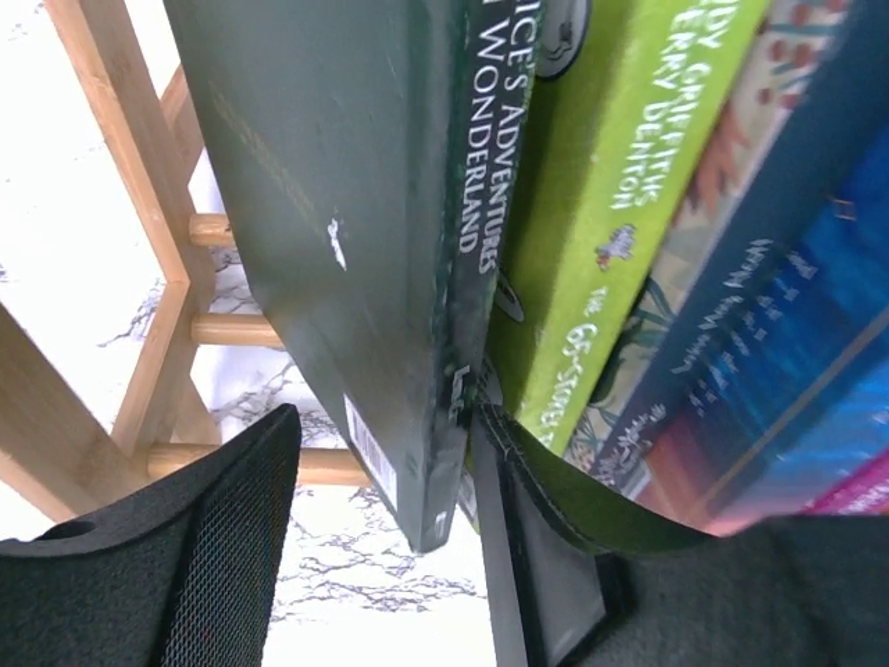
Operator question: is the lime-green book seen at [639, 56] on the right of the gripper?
Yes.
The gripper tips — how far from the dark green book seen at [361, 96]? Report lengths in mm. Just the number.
78
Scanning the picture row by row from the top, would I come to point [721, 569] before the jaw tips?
No.
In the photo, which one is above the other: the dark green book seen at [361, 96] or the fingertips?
The dark green book seen at [361, 96].
